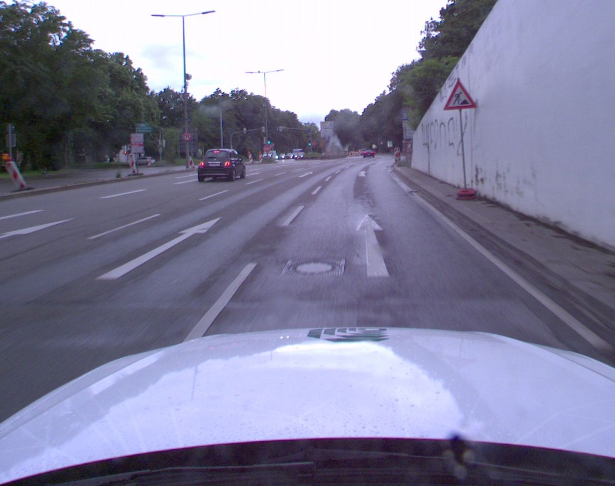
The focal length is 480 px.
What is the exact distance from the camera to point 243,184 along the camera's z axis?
19977mm

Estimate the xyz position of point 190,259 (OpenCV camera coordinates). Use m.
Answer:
(-1.58, 0.19, 6.97)

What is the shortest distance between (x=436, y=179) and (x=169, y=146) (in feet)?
166

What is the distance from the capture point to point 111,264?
6778 mm

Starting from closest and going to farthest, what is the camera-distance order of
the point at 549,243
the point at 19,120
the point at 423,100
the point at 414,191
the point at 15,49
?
1. the point at 549,243
2. the point at 414,191
3. the point at 423,100
4. the point at 15,49
5. the point at 19,120

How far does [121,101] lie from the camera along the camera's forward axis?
66.2 m

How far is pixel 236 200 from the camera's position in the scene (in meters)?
14.0

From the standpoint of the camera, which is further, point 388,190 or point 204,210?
point 388,190

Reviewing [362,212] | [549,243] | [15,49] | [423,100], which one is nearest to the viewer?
[549,243]

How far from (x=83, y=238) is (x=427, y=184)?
35.4ft

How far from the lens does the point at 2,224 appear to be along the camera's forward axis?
34.3 ft

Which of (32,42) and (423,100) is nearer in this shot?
(423,100)

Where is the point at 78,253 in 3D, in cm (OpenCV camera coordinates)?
(-337, 9, 764)

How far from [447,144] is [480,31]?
5566mm

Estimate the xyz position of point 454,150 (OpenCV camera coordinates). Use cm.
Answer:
(467, -284, 1470)

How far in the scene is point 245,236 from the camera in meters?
8.49

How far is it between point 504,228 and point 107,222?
7.92 m

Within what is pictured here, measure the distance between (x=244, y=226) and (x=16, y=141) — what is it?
38274 mm

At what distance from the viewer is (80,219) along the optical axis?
1098 centimetres

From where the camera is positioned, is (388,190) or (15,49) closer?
(388,190)

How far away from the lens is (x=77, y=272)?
21.1 feet

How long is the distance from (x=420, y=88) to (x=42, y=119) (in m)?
34.3

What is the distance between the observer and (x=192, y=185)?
2007 centimetres
